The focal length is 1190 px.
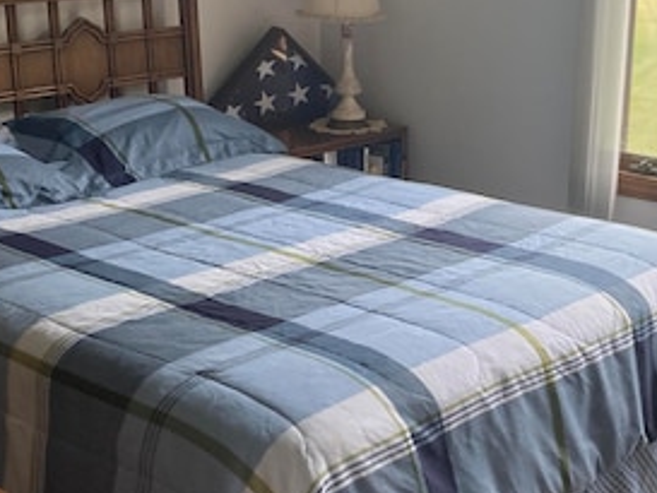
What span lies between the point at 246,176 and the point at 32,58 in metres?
0.77

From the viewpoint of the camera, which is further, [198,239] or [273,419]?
[198,239]

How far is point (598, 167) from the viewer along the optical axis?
3.59 m

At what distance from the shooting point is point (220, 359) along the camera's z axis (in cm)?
203

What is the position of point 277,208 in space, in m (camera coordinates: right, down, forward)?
(-0.12, -0.10, 2.96)

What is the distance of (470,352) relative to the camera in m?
2.09

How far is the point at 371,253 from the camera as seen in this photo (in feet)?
8.52

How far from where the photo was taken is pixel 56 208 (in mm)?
3016

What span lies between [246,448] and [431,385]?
36 cm

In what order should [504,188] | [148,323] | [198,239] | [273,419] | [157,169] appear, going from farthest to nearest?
[504,188] → [157,169] → [198,239] → [148,323] → [273,419]

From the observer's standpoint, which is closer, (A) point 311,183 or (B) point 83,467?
(B) point 83,467

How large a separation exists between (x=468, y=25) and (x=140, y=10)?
42.1 inches

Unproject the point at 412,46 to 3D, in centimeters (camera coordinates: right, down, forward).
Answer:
(29, -70, 414)

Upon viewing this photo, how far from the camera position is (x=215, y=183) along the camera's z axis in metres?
3.23

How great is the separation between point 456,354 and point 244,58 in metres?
2.25

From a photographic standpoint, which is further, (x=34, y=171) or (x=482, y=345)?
(x=34, y=171)

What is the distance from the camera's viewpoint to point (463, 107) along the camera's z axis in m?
4.04

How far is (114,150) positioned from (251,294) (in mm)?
1066

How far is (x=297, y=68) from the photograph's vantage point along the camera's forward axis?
4.11 meters

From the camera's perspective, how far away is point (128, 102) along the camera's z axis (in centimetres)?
346

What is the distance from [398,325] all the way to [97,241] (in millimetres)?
848

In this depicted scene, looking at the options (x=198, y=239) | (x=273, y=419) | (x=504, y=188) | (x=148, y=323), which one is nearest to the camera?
(x=273, y=419)

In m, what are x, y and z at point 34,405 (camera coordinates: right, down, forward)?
(-0.51, 0.28, 2.13)
